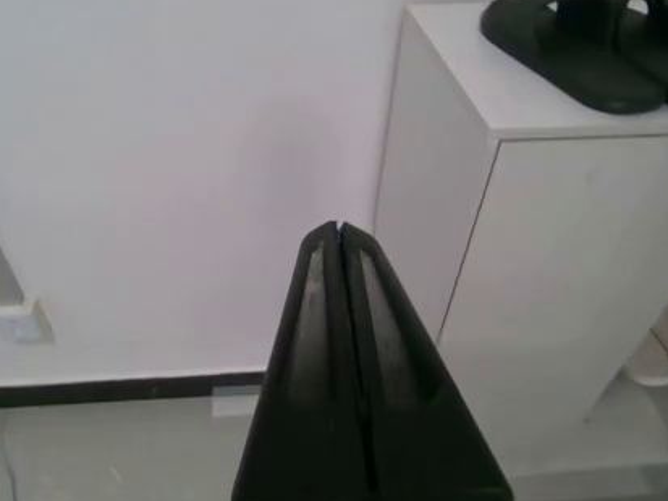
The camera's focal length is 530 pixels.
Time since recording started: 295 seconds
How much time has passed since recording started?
295 seconds have passed since recording started.
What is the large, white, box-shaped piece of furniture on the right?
A cabinet
Work out how far the cabinet at (557, 257) is from the point at (621, 39). (in cm) A rough figure will do.
I'd say 18 cm.
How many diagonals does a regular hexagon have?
Nine
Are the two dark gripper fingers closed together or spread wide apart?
Closed together
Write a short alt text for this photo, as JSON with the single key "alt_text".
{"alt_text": "Dark gripper fingers pointing toward a plain white wall, with a white cabinet to the right and a pale grey floor below"}
